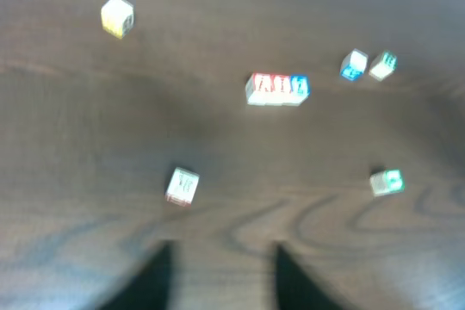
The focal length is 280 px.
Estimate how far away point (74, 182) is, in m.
0.316
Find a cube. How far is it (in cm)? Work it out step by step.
Location: (118, 16)
Opposite edges: (102, 19), (133, 19)
Size in the image = 133 - 102 = 31 px
True size ≈ 4.1 cm
Distance = focal length * true size / size in the image = 280 * 4.1 / 31 = 37.0 cm
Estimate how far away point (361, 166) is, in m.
0.441
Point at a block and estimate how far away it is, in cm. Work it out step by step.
Location: (353, 65)
Opposite edges: (344, 60), (365, 70)
Size in the image = sqrt((365 - 344)^2 + (70 - 60)^2) = 23 px
True size ≈ 3.9 cm
Distance = focal length * true size / size in the image = 280 * 3.9 / 23 = 47.5 cm
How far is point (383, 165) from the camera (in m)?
0.455
